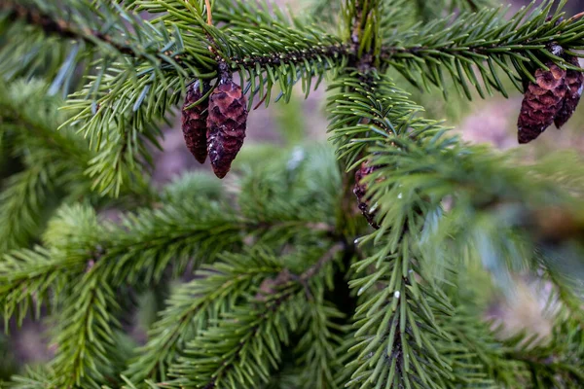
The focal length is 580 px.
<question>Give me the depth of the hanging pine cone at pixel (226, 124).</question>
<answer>Roughly 188 mm.</answer>
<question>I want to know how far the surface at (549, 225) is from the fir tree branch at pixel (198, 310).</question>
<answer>151 mm or so.</answer>
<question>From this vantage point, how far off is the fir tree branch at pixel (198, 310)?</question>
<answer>Around 247 mm.</answer>
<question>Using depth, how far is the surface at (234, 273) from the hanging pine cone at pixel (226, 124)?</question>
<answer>It comes to 85 mm.</answer>
